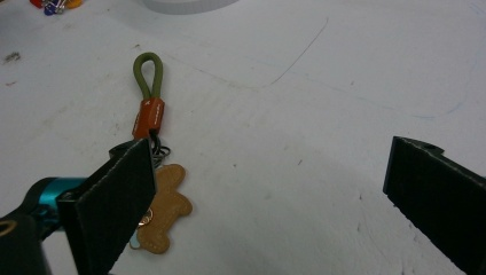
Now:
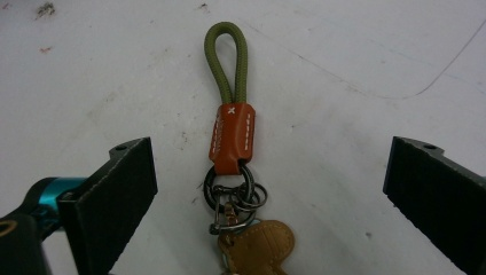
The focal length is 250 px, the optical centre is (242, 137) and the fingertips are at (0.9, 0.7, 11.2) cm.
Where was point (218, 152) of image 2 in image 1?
[137, 129]
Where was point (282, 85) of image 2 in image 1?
[187, 88]
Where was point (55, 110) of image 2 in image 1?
[16, 122]
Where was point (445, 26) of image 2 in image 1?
[290, 45]
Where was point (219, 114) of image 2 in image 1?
[140, 106]
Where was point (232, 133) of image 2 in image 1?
[146, 116]
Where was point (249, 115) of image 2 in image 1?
[159, 104]
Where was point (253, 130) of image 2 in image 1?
[162, 113]
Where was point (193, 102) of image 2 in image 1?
[125, 105]
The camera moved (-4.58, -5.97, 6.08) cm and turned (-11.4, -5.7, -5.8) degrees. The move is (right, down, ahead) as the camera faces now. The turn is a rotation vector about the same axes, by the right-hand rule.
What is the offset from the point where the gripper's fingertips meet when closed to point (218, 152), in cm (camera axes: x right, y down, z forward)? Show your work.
Same point in image 1: (137, 129)
Lens distortion: small
With the camera's turn undone = (137, 129) rotated by (11.4, 5.7, 5.8) degrees = (166, 70)
Parallax in y = 70 - 152 = -82 px
Pixels from centre = 70 - 137 = -67 px
Depth = (focal length × move down - pixels from centre × move ahead) / parallax = (250 × (-5.97) - (-67) × 6.08) / (-82) = (-1492.5 - (-407.36)) / (-82) = -1085.14 / (-82) = 13.2 cm
Right of the camera = (x - centre x) × depth / focal length = (218 - 242) × 13.2 / 250 = -1.3 cm
Down from the camera = (y - centre y) × depth / focal length = (152 - 137) × 13.2 / 250 = 0.8 cm
Offset = (right, down, depth) - fingertips = (-1.3, 0.8, 13.2) - (0.9, 0.7, 11.2) = (-2.2, 0.1, 2.0) cm
Is that point where the fingertips would close? no
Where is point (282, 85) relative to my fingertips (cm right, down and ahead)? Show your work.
Same point in image 1: (187, 88)
Lens distortion: small
With the camera's turn undone = (187, 88) rotated by (11.4, 5.7, 5.8) degrees = (218, 30)
Parallax in x = 218 - 282 = -64 px
Pixels from centre = 218 - 242 = -24 px
Depth = (focal length × move right - pixels from centre × move ahead) / parallax = (250 × (-4.58) - (-24) × 6.08) / (-64) = (-1145 - (-145.92)) / (-64) = -999.08 / (-64) = 15.6 cm
Right of the camera = (x - centre x) × depth / focal length = (282 - 242) × 15.6 / 250 = 2.5 cm
Down from the camera = (y - centre y) × depth / focal length = (85 - 137) × 15.6 / 250 = -3.2 cm
Offset = (right, down, depth) - fingertips = (2.5, -3.2, 15.6) - (0.9, 0.7, 11.2) = (1.6, -3.9, 4.4) cm
Is that point where the fingertips would close? no
